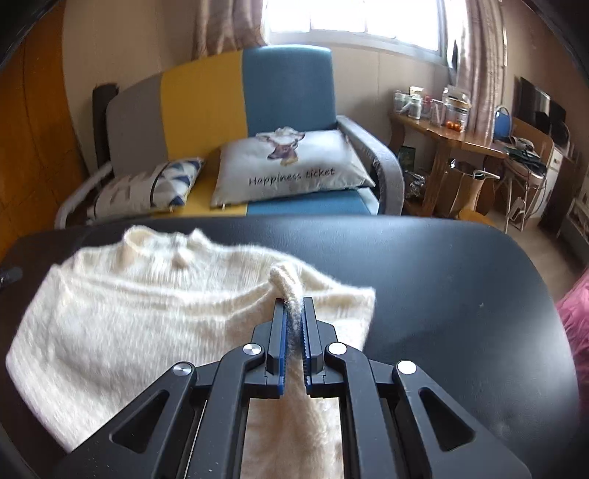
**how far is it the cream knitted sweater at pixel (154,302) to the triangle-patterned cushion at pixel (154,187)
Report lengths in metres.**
0.639

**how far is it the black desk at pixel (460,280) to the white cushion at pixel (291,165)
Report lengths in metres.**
0.601

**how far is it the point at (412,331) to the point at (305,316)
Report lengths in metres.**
0.152

